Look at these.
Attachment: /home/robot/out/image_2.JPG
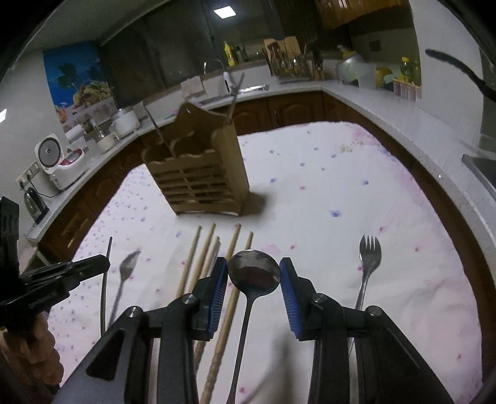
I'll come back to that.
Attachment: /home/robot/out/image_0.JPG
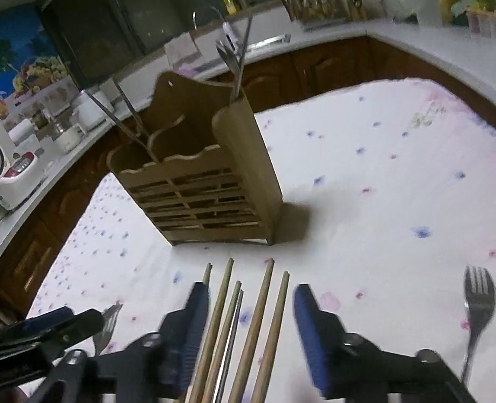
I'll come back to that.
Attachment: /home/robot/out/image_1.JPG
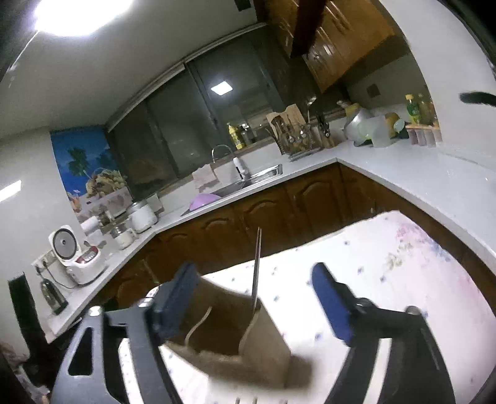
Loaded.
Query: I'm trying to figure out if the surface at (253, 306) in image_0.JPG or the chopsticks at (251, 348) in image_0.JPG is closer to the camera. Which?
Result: the chopsticks at (251, 348) in image_0.JPG
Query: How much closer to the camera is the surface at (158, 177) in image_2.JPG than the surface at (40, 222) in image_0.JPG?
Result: 59.2 centimetres
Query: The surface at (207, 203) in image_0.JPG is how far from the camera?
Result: about 25.4 centimetres
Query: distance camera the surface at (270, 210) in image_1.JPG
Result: about 119.4 centimetres
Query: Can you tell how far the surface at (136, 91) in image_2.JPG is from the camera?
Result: about 158.4 centimetres
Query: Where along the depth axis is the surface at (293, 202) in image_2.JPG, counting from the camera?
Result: about 29.7 centimetres
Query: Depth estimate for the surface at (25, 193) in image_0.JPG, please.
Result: about 93.1 centimetres
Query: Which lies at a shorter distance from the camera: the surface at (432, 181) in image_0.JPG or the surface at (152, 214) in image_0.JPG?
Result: the surface at (432, 181) in image_0.JPG
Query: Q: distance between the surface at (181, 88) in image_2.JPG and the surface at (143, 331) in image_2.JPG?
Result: about 195.9 centimetres
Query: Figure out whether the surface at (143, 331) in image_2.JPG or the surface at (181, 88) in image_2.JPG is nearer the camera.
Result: the surface at (143, 331) in image_2.JPG
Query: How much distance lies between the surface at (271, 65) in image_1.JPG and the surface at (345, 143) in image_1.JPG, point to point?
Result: about 103.2 centimetres
